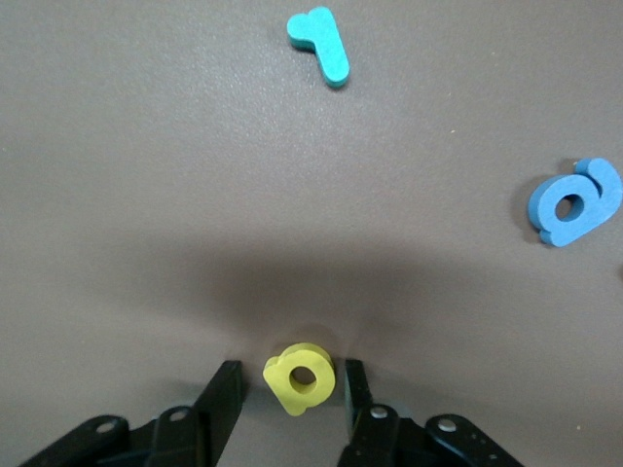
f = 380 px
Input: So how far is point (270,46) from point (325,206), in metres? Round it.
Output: 0.06 metres
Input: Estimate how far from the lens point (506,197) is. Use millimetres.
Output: 145 millimetres
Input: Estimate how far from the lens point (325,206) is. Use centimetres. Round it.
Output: 14 centimetres
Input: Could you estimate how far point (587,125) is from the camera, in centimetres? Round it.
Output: 14 centimetres
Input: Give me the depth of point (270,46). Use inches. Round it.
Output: 5 inches
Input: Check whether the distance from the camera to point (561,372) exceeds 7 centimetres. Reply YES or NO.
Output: YES
